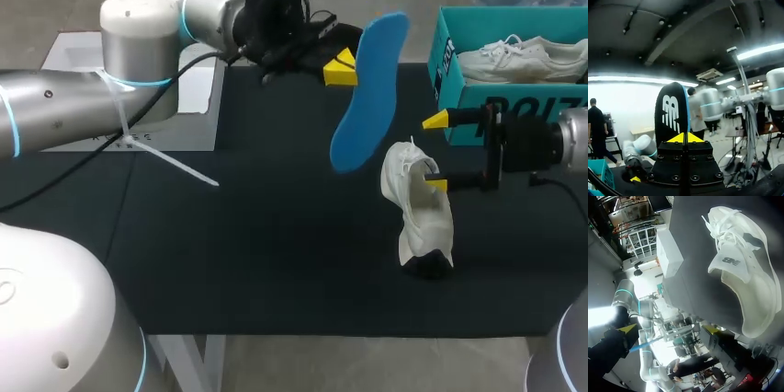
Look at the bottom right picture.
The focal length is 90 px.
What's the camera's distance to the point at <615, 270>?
Approximately 375.8 centimeters

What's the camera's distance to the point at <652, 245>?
Approximately 392.0 centimeters

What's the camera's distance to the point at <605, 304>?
Approximately 229.3 centimeters

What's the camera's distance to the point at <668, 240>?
Approximately 50.2 centimeters

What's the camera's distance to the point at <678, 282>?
Approximately 80.9 centimeters

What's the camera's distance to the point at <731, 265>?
Approximately 8.7 centimeters

